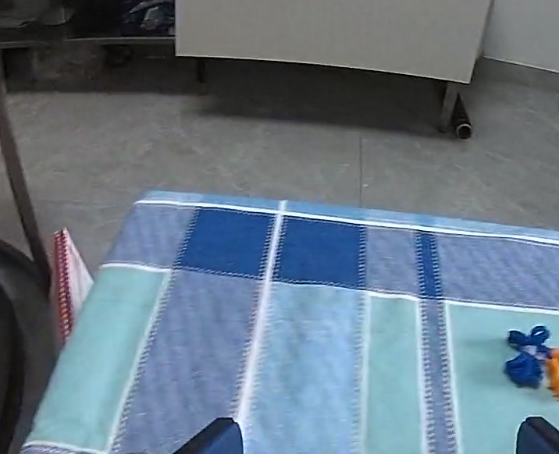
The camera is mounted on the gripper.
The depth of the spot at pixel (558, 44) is 1498 mm.
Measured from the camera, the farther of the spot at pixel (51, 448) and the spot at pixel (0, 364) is the spot at pixel (0, 364).
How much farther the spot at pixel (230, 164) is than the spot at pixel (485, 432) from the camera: 914 mm.
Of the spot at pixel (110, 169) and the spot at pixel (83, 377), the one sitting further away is the spot at pixel (110, 169).
